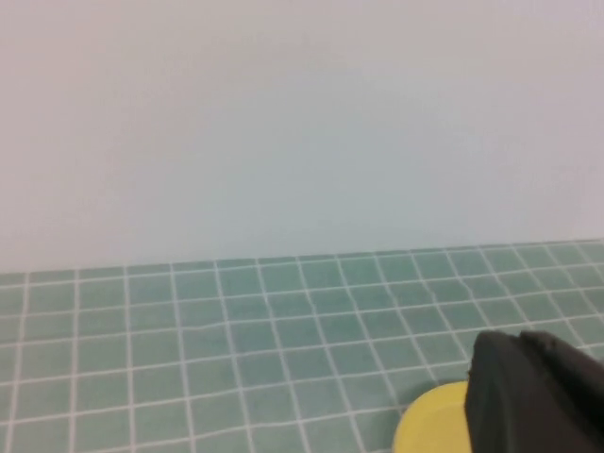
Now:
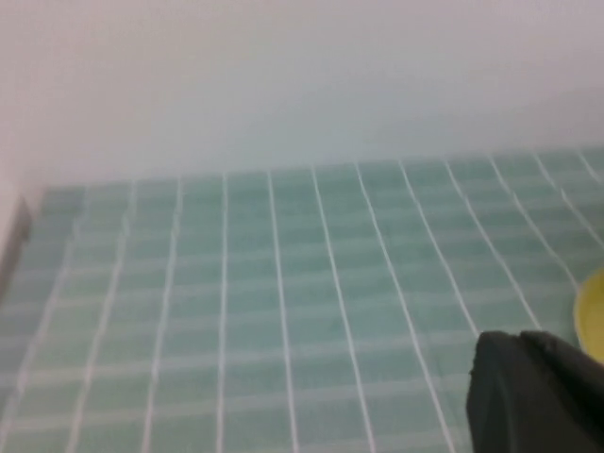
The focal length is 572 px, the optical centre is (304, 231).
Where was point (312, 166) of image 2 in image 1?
[171, 260]
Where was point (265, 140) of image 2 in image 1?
[123, 237]
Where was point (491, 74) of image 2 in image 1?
[341, 193]
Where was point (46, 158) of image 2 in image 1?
out of view
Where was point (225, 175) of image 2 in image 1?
[77, 265]
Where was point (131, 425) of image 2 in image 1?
out of view
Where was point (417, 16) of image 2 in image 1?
[279, 146]
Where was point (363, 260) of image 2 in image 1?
[215, 382]
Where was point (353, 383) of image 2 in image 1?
out of view
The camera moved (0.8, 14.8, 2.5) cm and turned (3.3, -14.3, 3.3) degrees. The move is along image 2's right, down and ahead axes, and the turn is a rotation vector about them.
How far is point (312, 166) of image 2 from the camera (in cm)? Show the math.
Match in image 1: (171, 260)
Lens distortion: small
Corrected for the turn = (171, 260) rotated by (-3.3, 14.3, -3.3) degrees = (319, 296)
Disparity in y = 296 − 166 = 130 px
Pixels from centre = 296 − 231 = 65 px
Depth = (focal length × move down − pixels from centre × move ahead) / disparity = (572 × 14.8 − 65 × 2.5) / 130 = (8465.6 − 162.5) / 130 = 8303.1 / 130 = 63.9 cm
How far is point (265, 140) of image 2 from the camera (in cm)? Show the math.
Match in image 1: (123, 237)
Lens distortion: small
Corrected for the turn = (123, 237) rotated by (-3.3, 14.3, -3.3) degrees = (273, 275)
Disparity in y = 275 − 140 = 135 px
Pixels from centre = 275 − 231 = 44 px
Depth = (focal length × move down − pixels from centre × move ahead) / disparity = (572 × 14.8 − 44 × 2.5) / 135 = (8465.6 − 110) / 135 = 8355.6 / 135 = 61.9 cm
